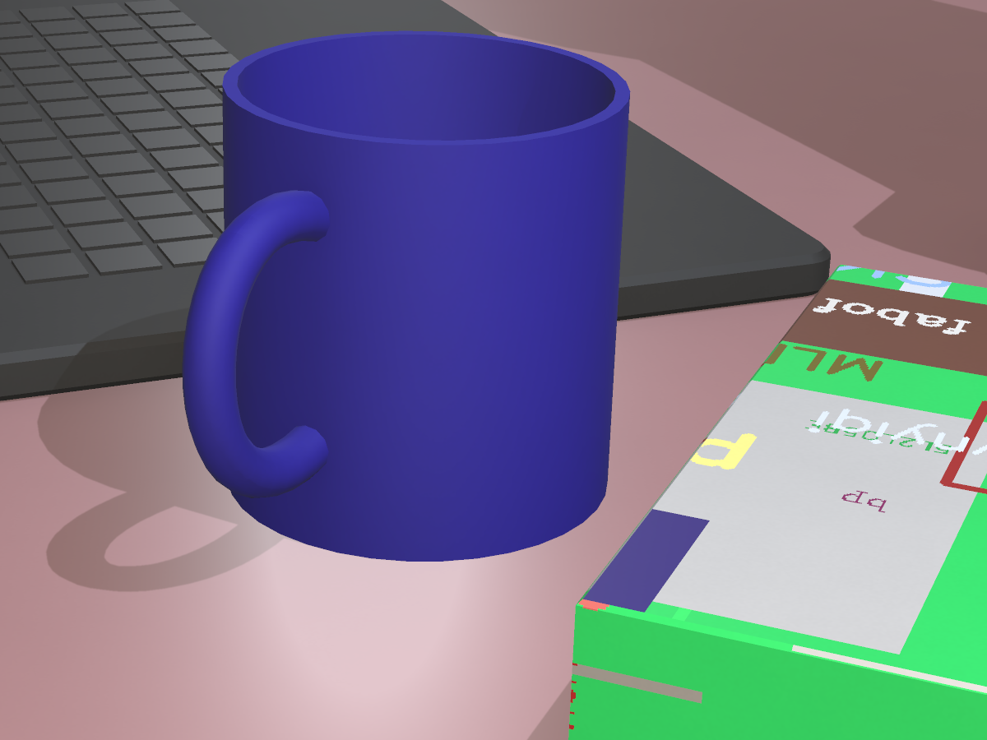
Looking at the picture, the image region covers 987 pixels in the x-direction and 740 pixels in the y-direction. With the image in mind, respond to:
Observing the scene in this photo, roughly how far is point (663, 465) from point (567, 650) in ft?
0.288

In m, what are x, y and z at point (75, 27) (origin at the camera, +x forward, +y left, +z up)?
(0.806, 0.144, 0.118)

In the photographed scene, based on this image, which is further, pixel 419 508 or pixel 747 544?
pixel 419 508

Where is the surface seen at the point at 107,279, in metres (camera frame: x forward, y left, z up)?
(0.588, 0.097, 0.023)

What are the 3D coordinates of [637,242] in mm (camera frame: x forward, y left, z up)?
(626, -38, 34)

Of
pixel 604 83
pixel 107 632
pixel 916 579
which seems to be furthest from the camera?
pixel 604 83

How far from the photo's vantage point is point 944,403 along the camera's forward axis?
1.351ft

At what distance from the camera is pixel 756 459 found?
388 mm

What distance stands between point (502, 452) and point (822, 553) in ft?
0.419

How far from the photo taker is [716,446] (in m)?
0.392

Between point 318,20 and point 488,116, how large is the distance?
1.041 feet

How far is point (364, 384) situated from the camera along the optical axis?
466 millimetres

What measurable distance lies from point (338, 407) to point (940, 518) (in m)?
0.143

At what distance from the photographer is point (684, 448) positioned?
53.5 cm

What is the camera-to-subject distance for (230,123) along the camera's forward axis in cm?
47.1

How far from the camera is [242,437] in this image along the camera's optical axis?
17.60 inches

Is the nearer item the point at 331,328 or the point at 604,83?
the point at 331,328

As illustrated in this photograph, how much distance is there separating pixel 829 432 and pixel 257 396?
135 mm

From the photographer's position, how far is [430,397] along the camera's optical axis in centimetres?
46.6

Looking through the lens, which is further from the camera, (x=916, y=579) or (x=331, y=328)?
(x=331, y=328)

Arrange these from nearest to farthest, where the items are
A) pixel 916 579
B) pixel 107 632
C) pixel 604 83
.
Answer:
1. pixel 916 579
2. pixel 107 632
3. pixel 604 83

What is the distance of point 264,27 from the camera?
818mm

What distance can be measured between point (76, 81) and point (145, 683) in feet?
1.171
